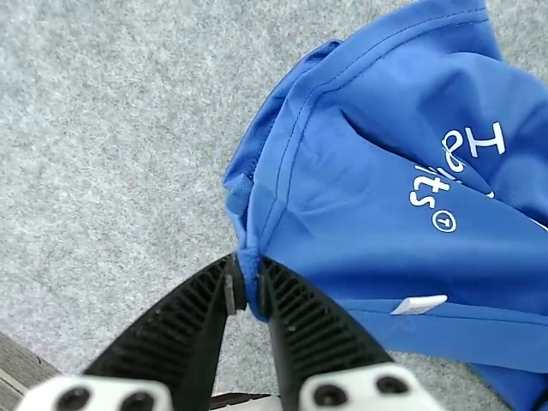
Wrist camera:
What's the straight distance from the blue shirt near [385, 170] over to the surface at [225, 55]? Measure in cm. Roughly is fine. My estimate is 10 cm.
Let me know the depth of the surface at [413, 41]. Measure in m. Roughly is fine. It's about 0.19 m away.
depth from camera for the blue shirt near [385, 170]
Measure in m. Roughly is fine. The blue shirt near [385, 170] sits about 0.20 m away.
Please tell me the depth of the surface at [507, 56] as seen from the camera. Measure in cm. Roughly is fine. Maybe 21 cm.
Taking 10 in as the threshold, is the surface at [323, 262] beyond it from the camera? No
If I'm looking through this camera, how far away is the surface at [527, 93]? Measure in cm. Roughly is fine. Roughly 18 cm from the viewpoint.
